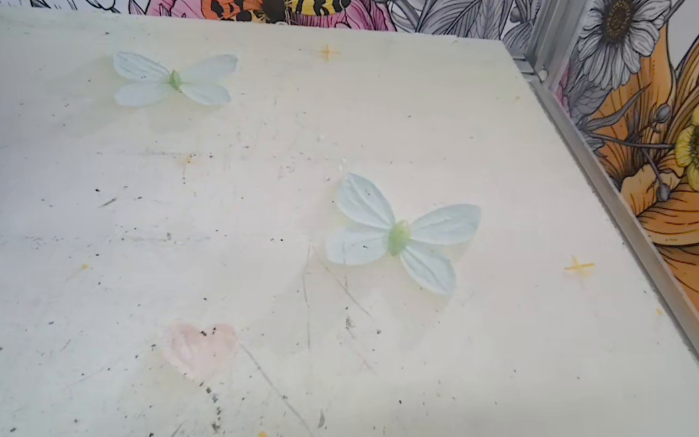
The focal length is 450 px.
Point [314, 155] has a depth from the camera of 0.358 m.
The distance from the camera to point [529, 285] is 0.284 m.
From the lens, point [64, 46] is about 0.434 m away.
Along the camera's viewing axis, point [472, 188] is 0.347 m out.
The picture puts point [238, 110] at a depth of 0.390 m.
The estimated depth of point [690, 23] from the camera is 0.367 m.
